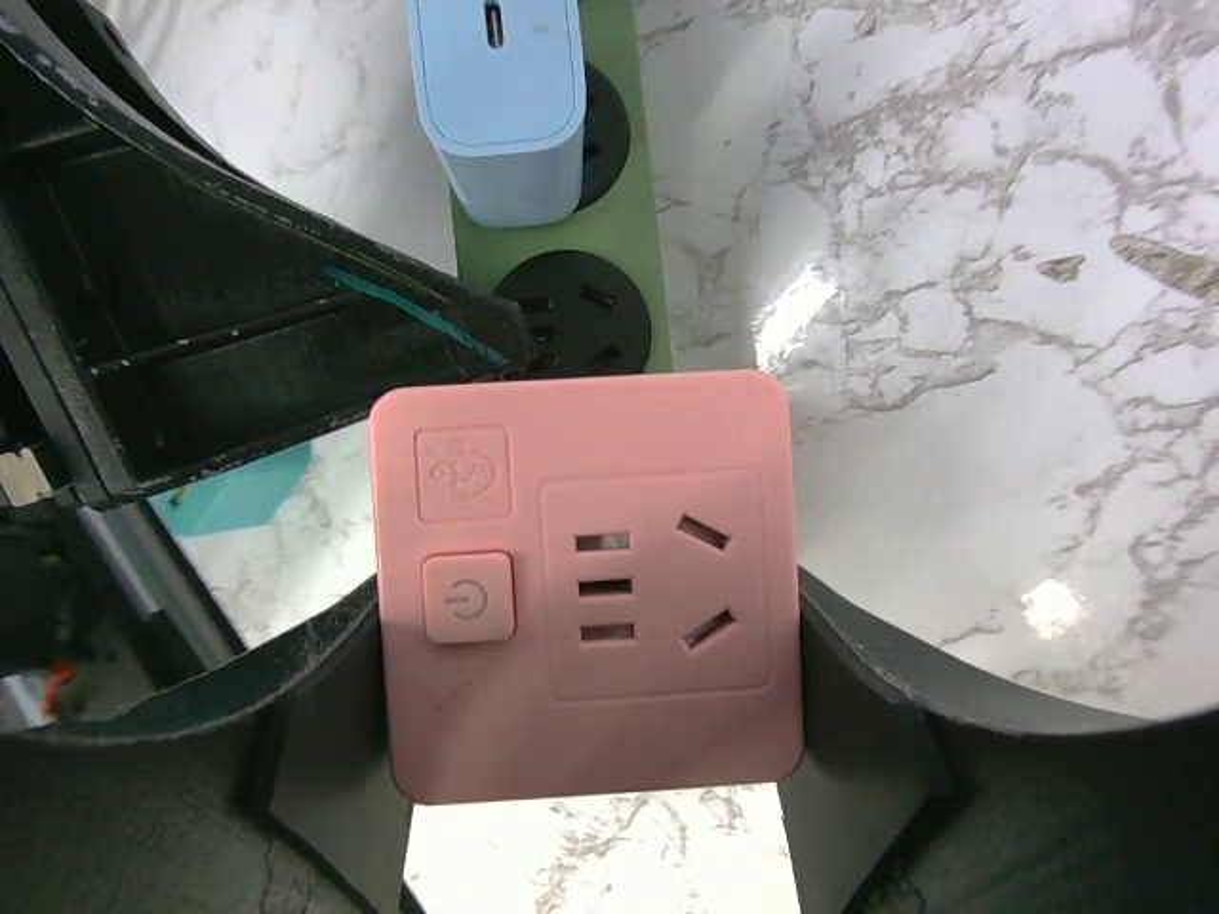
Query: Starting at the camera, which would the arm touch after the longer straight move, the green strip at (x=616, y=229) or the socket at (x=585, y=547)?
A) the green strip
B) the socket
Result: A) the green strip
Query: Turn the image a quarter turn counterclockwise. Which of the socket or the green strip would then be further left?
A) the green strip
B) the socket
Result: A) the green strip
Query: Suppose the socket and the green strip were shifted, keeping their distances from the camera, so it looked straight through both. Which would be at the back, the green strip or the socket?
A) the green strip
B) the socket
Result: A) the green strip
